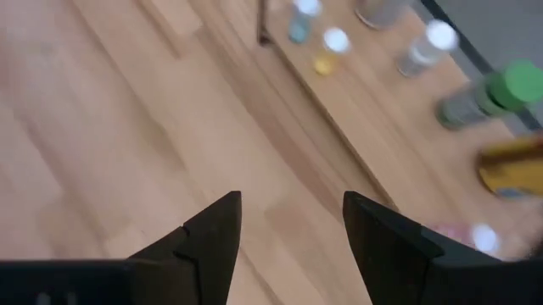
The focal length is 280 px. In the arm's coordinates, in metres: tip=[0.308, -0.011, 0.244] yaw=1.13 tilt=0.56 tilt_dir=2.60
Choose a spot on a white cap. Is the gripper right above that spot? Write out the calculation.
White cap: at (336, 39)
Spot straight below the gripper: (263, 207)
Error right in the image ≈ 0.072 m
Error up in the image ≈ 0.179 m
Image right, in the arm's axes = (cos(yaw), sin(yaw)) = (cos(1.13), sin(1.13)) = (0.427, 0.904)
Image up, in the arm's axes = (-sin(yaw), cos(yaw)) = (-0.904, 0.427)
Move = error right × image right + error up × image up = 0.072 × (0.427, 0.904) + 0.179 × (-0.904, 0.427) = (-0.131, 0.142) m
New position = tip + move = (0.308, -0.011) + (-0.131, 0.142) = (0.177, 0.131) m
Length of the move = √((-0.131)² + 0.142²) = 0.193 m
Lined up (within 0.02 m)? 0.193 ≥ 0.02, so no
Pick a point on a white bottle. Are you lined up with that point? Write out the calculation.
White bottle: at (436, 43)
Spot straight below the gripper: (263, 207)
Error right in the image ≈ 0.185 m
Error up in the image ≈ 0.179 m
Image right, in the arm's axes = (cos(yaw), sin(yaw)) = (cos(1.13), sin(1.13)) = (0.427, 0.904)
Image up, in the arm's axes = (-sin(yaw), cos(yaw)) = (-0.904, 0.427)
Move = error right × image right + error up × image up = 0.185 × (0.427, 0.904) + 0.179 × (-0.904, 0.427) = (-0.083, 0.244) m
New position = tip + move = (0.308, -0.011) + (-0.083, 0.244) = (0.225, 0.233) m
Length of the move = √((-0.083)² + 0.244²) = 0.258 m
Lined up (within 0.02 m)? 0.258 ≥ 0.02, so no
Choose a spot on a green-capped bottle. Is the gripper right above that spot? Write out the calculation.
Green-capped bottle: at (510, 89)
Spot straight below the gripper: (263, 207)
Error right in the image ≈ 0.235 m
Error up in the image ≈ 0.114 m
Image right, in the arm's axes = (cos(yaw), sin(yaw)) = (cos(1.13), sin(1.13)) = (0.427, 0.904)
Image up, in the arm's axes = (-sin(yaw), cos(yaw)) = (-0.904, 0.427)
Move = error right × image right + error up × image up = 0.235 × (0.427, 0.904) + 0.114 × (-0.904, 0.427) = (-0.003, 0.261) m
New position = tip + move = (0.308, -0.011) + (-0.003, 0.261) = (0.305, 0.250) m
Length of the move = √((-0.003)² + 0.261²) = 0.261 m
Lined up (within 0.02 m)? 0.261 ≥ 0.02, so no
